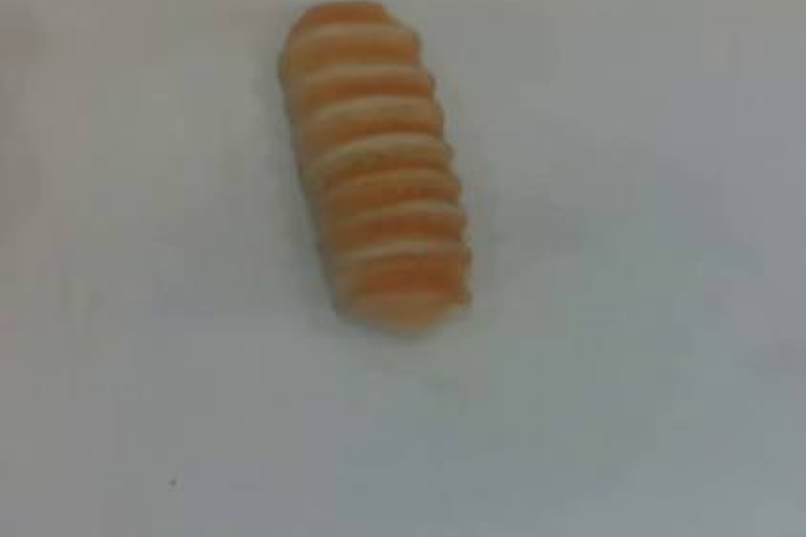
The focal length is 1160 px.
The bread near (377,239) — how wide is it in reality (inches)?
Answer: 2.5 inches
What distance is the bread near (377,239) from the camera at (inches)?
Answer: 17.9 inches
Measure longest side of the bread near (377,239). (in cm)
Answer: 14.7 centimeters
